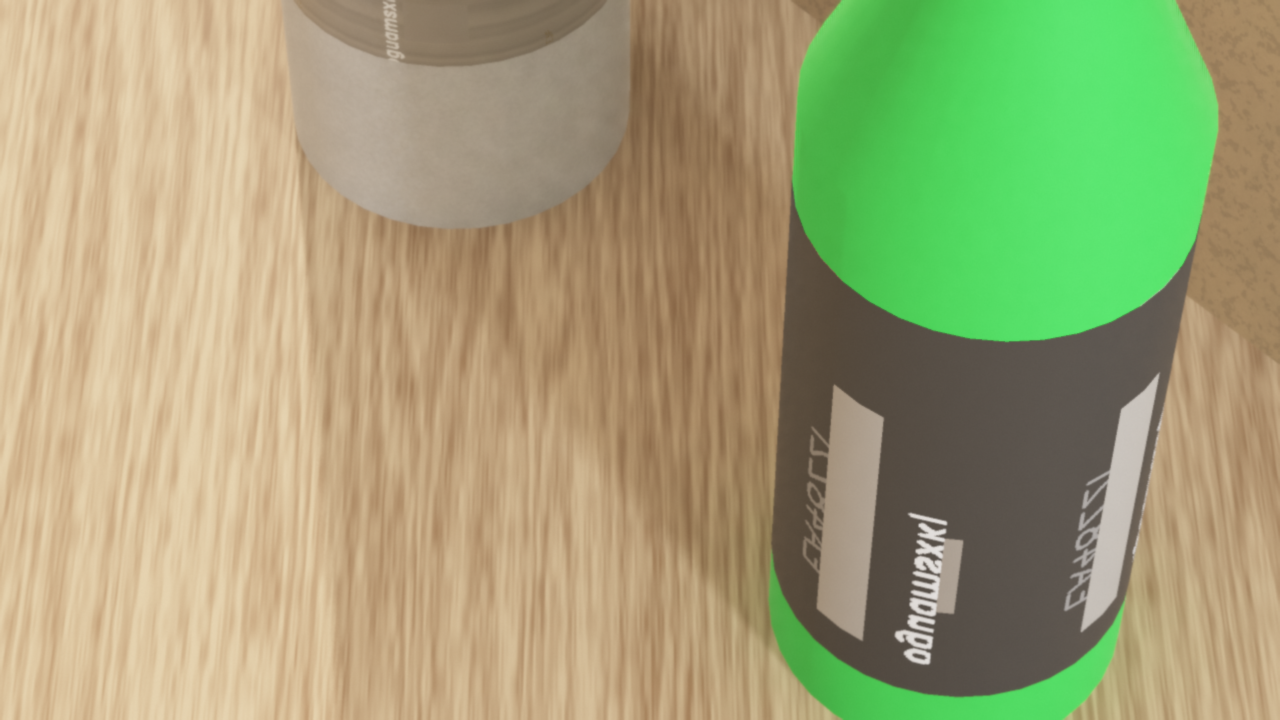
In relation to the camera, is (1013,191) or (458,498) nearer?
(1013,191)

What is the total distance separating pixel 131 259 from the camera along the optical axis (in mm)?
580

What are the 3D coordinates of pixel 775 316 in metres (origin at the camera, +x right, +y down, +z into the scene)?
(0.023, -0.007, 0.572)

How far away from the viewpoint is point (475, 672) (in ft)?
1.73

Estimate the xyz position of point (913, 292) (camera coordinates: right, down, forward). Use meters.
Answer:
(0.036, -0.009, 0.438)

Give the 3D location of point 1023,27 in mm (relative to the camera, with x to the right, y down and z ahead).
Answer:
(47, -41, 415)

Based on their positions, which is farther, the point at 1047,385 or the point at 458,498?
the point at 458,498

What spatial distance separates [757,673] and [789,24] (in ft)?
0.47

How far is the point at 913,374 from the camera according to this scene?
0.45 meters

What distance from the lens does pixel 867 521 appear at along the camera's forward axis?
1.574 ft

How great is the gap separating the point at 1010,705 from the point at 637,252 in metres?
0.12

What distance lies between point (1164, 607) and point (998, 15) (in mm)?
150

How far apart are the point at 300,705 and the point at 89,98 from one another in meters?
0.14

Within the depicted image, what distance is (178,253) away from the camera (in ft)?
1.91

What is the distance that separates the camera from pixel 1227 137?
1.782ft

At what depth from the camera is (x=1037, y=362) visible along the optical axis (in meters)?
0.45

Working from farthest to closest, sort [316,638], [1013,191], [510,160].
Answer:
[510,160] > [316,638] > [1013,191]

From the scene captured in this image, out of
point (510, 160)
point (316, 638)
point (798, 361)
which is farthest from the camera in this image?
point (510, 160)

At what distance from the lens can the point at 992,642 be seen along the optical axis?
1.622ft

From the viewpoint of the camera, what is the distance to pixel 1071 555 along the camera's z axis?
1.585 feet

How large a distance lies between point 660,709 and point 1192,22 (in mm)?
137

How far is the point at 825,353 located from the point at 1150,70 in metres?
0.07
